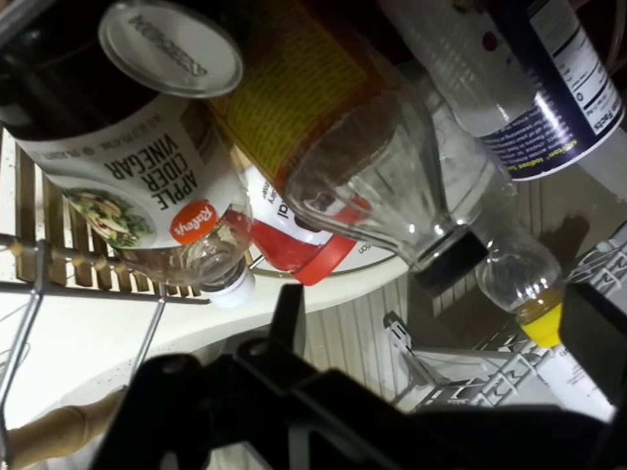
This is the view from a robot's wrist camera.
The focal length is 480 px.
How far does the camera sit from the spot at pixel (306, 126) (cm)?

roughly 17.3 cm

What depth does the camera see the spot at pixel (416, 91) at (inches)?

roughly 7.5 in

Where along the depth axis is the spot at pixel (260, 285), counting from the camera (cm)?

roughly 44.0 cm

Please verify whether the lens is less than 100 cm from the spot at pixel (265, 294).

yes

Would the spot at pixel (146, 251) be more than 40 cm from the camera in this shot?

no

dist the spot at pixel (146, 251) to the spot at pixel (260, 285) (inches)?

roughly 8.5 in

